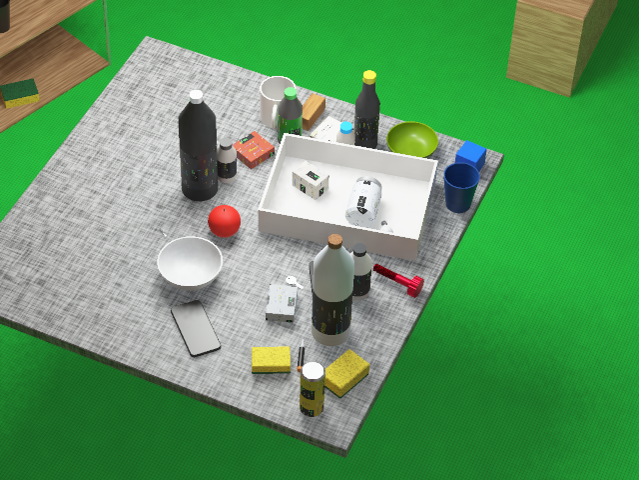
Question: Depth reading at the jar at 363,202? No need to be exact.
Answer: approximately 401 cm

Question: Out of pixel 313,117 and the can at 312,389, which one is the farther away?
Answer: pixel 313,117

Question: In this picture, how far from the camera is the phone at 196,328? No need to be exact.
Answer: approximately 383 cm

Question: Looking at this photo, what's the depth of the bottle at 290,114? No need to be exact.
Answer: approximately 414 cm

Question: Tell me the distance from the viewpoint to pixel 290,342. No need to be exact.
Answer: approximately 382 cm

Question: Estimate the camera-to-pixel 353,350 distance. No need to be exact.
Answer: approximately 381 cm

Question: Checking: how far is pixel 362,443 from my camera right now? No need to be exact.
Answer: approximately 444 cm

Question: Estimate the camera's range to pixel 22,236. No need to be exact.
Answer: approximately 401 cm

